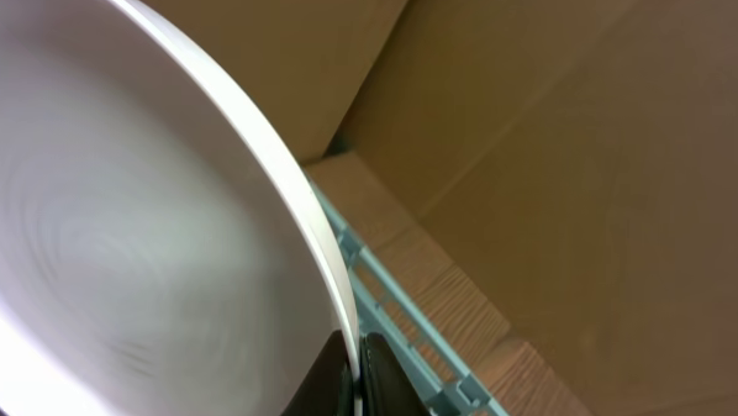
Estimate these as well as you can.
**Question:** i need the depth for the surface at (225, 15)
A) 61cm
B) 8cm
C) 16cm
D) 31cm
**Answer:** D)

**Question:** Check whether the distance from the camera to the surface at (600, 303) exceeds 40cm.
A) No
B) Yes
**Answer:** B)

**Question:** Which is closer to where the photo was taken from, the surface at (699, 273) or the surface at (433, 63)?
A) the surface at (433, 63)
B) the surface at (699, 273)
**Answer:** B)

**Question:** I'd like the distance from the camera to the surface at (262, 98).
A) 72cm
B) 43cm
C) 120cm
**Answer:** B)

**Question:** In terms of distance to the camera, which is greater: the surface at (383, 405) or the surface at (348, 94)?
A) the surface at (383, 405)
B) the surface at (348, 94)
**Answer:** B)

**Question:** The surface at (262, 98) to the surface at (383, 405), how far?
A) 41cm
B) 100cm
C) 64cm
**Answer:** A)

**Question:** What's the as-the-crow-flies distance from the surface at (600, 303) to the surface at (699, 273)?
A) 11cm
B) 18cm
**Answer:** A)

